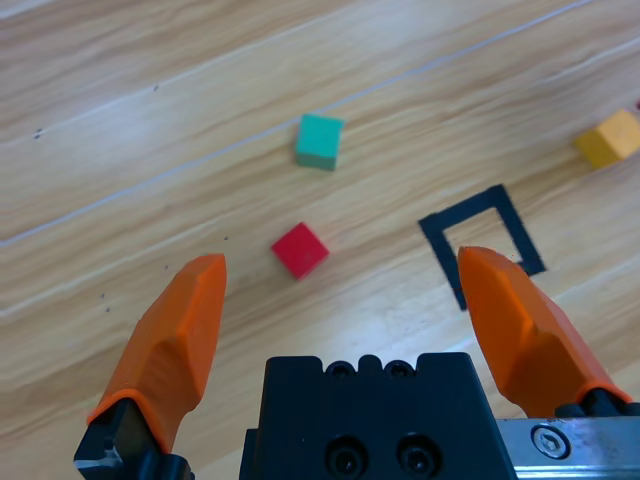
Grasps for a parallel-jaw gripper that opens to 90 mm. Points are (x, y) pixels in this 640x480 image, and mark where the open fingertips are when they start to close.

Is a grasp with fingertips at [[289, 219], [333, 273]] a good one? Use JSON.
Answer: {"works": true}

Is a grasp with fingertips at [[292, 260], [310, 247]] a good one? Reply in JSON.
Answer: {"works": false, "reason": "too_narrow"}

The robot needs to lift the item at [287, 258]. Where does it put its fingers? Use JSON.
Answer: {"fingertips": [[277, 273], [324, 234]]}

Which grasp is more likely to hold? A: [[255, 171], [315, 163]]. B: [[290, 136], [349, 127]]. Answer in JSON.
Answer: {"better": "B", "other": "finger_hits_object"}

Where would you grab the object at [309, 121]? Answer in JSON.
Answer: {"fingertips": [[289, 143], [348, 152]]}

